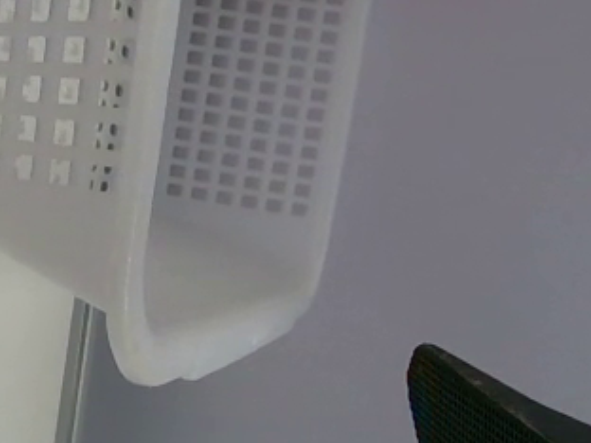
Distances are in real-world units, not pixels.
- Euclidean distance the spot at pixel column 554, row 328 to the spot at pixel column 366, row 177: 12 centimeters
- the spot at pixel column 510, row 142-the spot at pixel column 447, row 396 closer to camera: the spot at pixel column 447, row 396
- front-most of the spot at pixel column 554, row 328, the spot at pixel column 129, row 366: the spot at pixel column 129, row 366
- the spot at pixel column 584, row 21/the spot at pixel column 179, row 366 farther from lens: the spot at pixel column 584, row 21
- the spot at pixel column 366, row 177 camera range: 42 centimeters
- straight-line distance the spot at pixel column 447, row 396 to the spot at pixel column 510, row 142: 29 centimeters
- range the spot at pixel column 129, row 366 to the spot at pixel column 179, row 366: 3 centimeters
